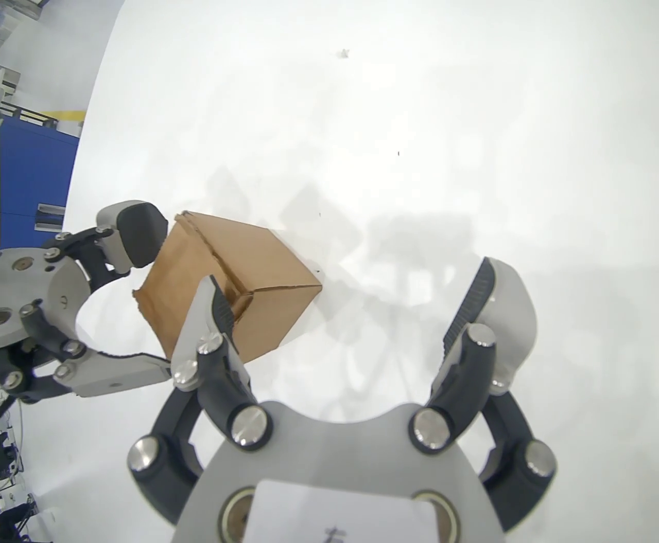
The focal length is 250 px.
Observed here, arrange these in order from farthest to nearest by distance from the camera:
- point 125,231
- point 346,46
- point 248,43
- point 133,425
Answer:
1. point 133,425
2. point 248,43
3. point 346,46
4. point 125,231

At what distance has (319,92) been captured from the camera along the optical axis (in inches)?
8.49

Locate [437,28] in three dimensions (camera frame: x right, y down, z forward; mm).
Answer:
(74, -174, 179)

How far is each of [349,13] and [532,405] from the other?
335mm

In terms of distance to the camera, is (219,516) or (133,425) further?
(133,425)

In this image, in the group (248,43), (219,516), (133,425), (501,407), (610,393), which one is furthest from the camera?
(133,425)

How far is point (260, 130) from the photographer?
24.0cm

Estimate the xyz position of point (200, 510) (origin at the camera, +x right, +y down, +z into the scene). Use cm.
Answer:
(-2.8, 5.0, 4.3)

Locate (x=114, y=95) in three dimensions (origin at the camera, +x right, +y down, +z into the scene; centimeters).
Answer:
(-37.9, -27.2, 37.1)

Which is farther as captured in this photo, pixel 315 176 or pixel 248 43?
pixel 248 43

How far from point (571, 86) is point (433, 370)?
205mm

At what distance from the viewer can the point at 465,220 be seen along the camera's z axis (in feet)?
0.55

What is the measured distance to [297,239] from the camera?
218 mm

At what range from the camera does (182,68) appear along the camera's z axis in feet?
0.98

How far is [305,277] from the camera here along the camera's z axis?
0.616 ft

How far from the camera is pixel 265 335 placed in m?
0.18

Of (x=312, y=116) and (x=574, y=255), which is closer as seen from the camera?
(x=574, y=255)

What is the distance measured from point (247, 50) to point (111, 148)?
28.9 centimetres

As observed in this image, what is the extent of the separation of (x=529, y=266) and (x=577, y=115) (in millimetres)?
98

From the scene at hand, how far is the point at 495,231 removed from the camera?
161mm

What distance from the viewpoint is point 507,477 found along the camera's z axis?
0.06m

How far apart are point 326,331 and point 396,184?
12.9 cm

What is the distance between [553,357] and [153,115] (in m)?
0.49
